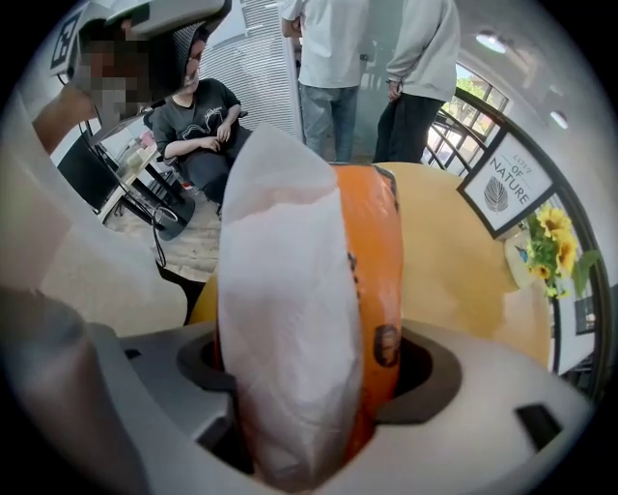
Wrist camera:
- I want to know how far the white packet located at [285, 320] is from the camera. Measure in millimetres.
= 65
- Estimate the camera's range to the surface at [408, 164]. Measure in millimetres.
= 281
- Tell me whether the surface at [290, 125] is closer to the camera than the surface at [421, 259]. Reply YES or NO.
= NO
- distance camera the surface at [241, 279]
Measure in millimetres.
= 68
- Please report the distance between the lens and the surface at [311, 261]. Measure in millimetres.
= 71
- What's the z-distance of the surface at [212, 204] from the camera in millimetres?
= 1279
